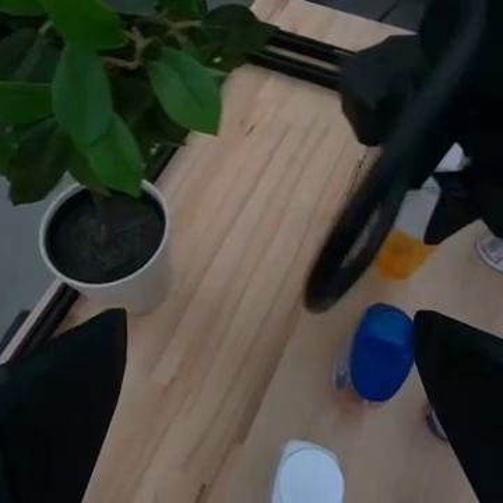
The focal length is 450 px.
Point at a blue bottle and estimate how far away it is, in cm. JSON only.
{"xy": [372, 368], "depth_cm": 29.4}
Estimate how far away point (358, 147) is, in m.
0.669
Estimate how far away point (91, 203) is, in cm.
48.9
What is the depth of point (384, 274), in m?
0.394
